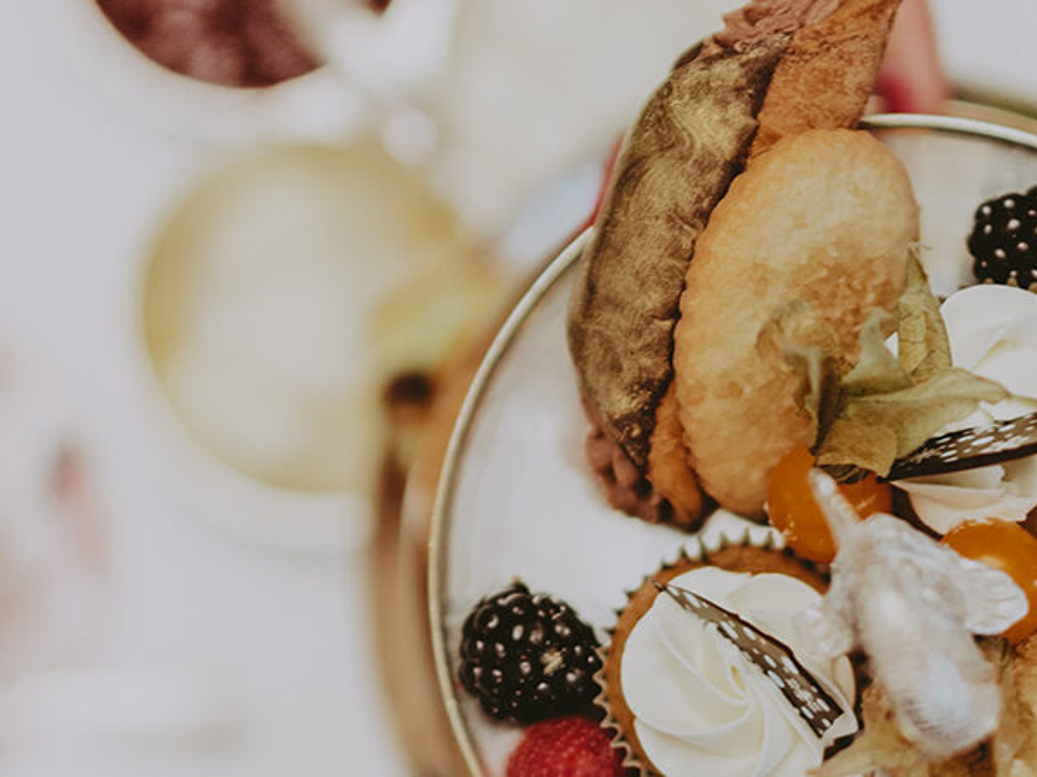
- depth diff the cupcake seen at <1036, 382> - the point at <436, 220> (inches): -2.5
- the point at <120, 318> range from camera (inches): 15.5
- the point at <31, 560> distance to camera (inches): 15.6
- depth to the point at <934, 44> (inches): 15.3
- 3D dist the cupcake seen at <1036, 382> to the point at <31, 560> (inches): 8.7
